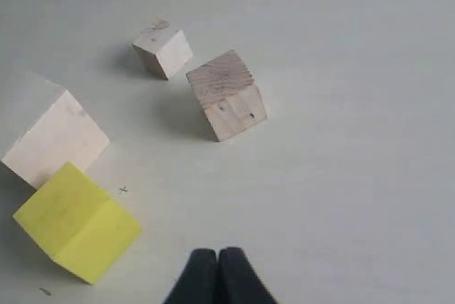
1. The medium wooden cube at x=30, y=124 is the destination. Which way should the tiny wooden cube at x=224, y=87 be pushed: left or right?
left
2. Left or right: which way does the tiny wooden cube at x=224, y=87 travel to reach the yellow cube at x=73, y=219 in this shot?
left
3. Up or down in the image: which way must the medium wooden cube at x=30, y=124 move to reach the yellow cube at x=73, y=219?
down
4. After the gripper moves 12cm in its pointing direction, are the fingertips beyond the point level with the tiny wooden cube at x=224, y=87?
no
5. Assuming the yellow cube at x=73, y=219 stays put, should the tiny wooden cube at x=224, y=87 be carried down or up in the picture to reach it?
down
